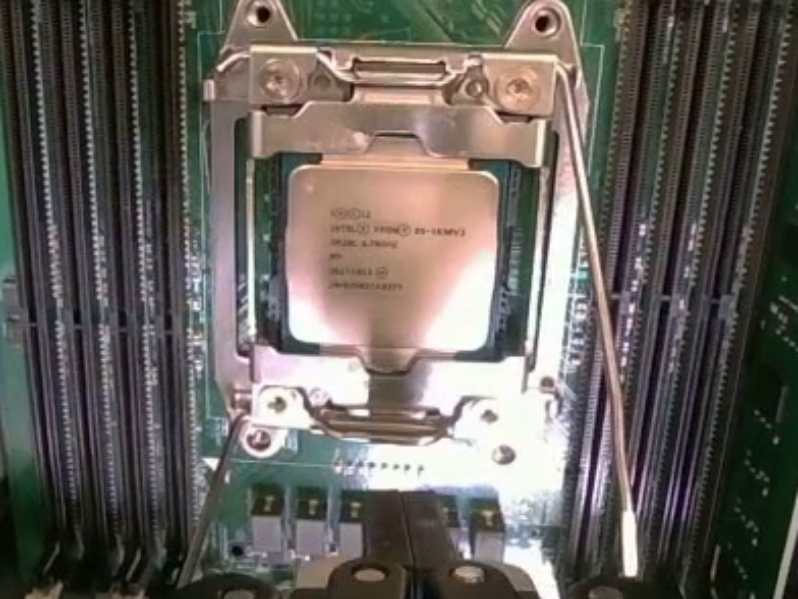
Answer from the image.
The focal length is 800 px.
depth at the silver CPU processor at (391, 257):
16.4 centimetres.
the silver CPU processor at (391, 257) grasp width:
4.3 centimetres.
